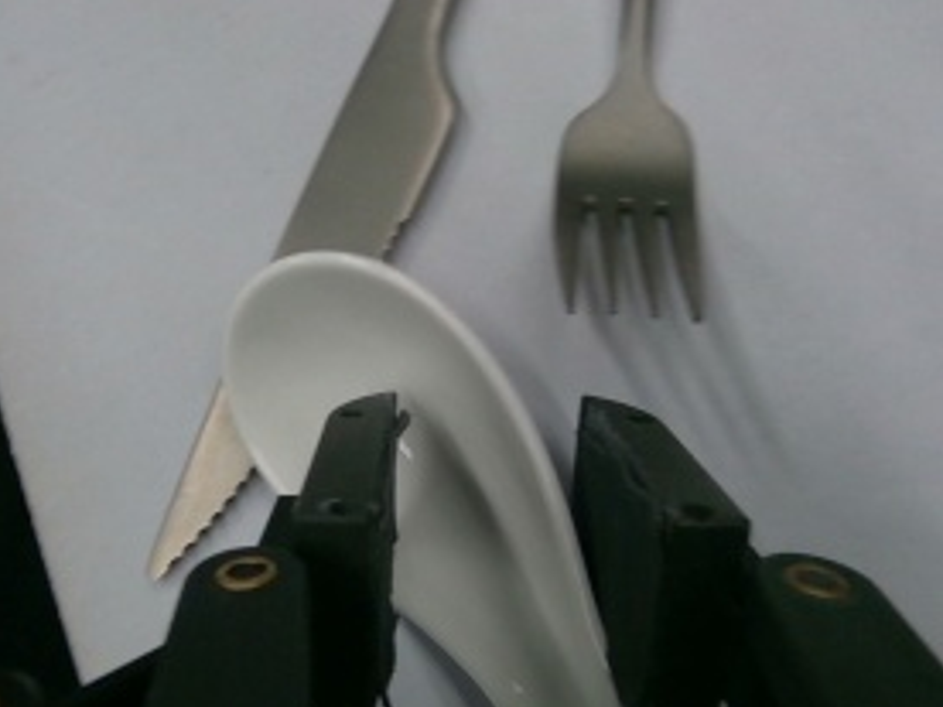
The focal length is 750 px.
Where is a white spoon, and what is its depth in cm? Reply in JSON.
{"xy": [339, 336], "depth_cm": 10.2}
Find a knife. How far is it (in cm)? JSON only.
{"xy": [380, 151], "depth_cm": 13.5}
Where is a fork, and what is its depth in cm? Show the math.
Position in the image: (626, 151)
Edges: (558, 161), (691, 153)
Span in the image = sqrt((691 - 558)^2 + (161 - 153)^2) = 133 px
True span ≈ 2.3 cm
Depth = focal length * true span / span in the image = 750 * 2.3 / 133 = 13.0 cm
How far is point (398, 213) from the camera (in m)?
0.130
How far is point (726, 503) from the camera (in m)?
0.070
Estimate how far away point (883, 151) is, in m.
0.124
